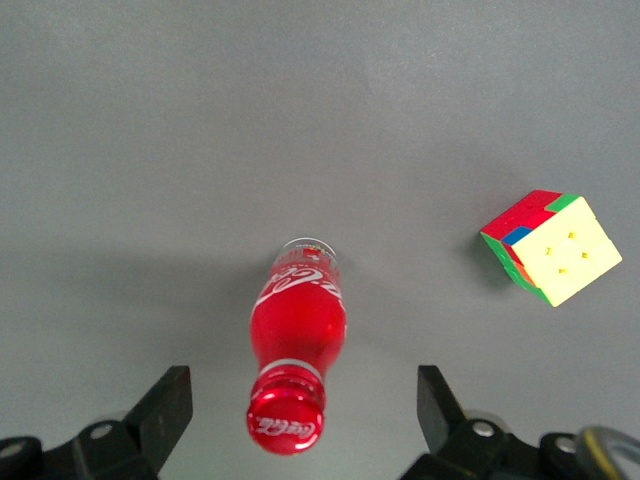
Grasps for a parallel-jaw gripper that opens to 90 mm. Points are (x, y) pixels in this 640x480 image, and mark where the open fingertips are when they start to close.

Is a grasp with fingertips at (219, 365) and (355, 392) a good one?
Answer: Yes

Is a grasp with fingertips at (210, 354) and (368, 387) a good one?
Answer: Yes

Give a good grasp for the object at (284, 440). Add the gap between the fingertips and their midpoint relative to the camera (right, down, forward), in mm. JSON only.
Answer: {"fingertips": [[229, 371], [348, 379]], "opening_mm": 49, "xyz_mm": [-14, 56, 160]}

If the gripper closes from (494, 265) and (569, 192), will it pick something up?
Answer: Yes

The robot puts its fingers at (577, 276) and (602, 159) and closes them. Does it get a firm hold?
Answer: No

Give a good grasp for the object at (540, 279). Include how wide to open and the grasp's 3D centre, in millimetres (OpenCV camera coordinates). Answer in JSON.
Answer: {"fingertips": [[533, 298], [546, 183]], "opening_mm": 90, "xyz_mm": [164, 2, 292]}

